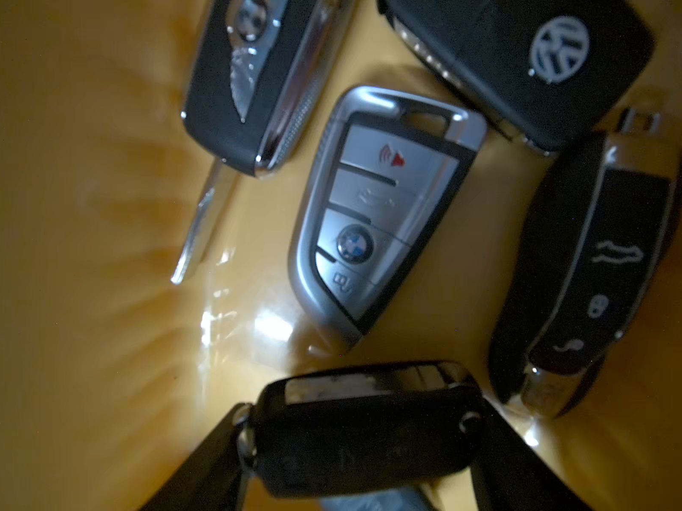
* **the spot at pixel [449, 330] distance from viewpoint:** 0.097 m
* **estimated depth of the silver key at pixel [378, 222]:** 0.080 m
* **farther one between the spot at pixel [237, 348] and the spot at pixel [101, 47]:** The spot at pixel [237, 348]
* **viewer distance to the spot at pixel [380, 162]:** 0.076 m
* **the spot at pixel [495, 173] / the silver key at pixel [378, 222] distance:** 0.039 m
